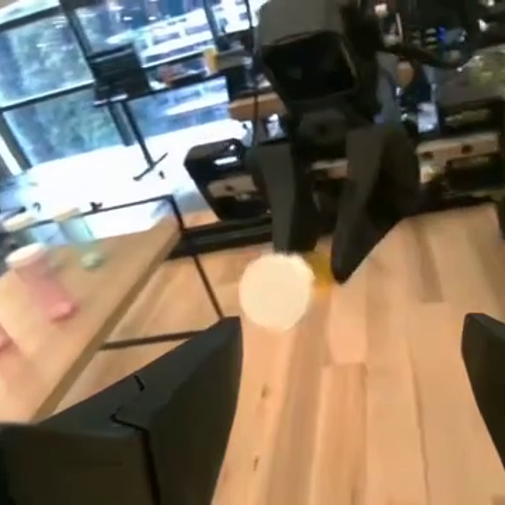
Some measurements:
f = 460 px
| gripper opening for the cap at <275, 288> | 26mm |
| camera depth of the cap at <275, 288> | 157mm |
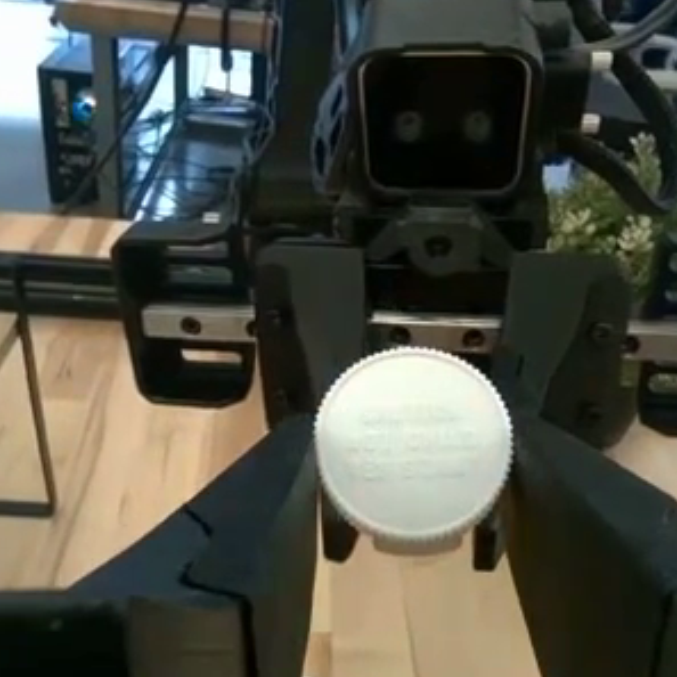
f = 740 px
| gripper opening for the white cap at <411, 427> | 26mm |
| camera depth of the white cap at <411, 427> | 98mm |
